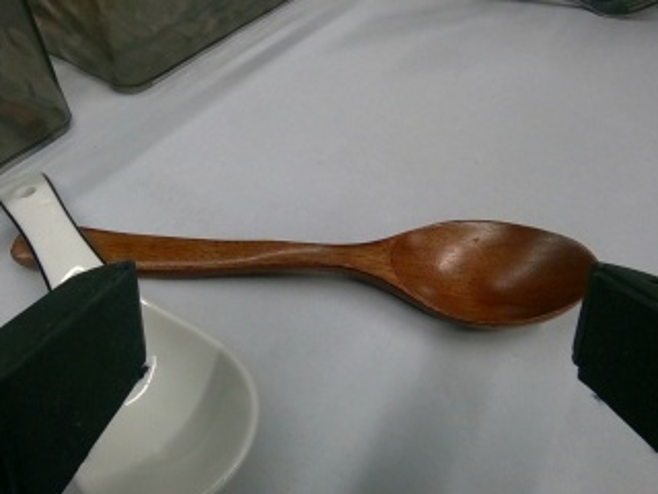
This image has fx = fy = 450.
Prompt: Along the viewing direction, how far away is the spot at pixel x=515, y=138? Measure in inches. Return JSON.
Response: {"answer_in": 8.5}

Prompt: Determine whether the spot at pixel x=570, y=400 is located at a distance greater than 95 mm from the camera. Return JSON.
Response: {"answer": true}

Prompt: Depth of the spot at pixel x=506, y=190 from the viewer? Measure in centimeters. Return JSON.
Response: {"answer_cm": 19.2}

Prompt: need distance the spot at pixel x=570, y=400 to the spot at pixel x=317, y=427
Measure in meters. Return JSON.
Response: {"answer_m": 0.078}

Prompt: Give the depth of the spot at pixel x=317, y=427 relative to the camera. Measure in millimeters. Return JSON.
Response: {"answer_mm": 123}

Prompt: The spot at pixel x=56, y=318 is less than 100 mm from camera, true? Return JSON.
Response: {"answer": true}

